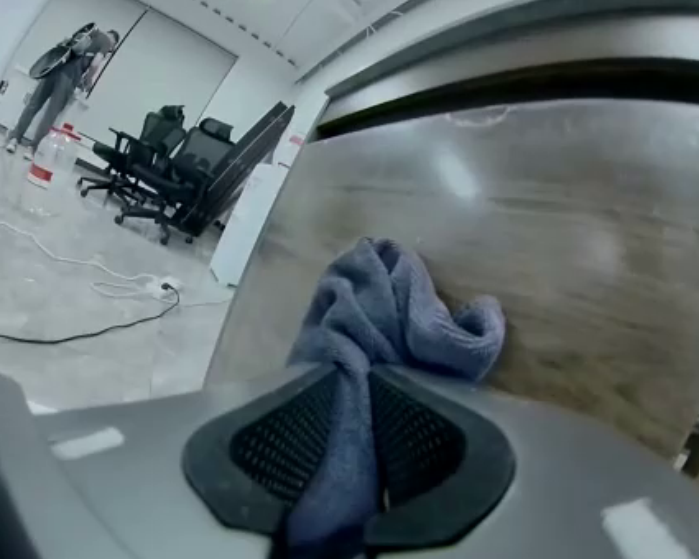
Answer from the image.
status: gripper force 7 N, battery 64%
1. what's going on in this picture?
a gripper is holding a blue-grey cloth against a shiny brownish surface, with office chairs, a clear bottle, cables and a person in the background.
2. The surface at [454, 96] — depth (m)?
0.130 m.
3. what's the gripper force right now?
the gripper force is 7 N.
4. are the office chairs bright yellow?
no, they're black
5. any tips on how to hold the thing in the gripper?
it's soft fabric, so pinch it firmly and keep the loose folds from snagging on anything.
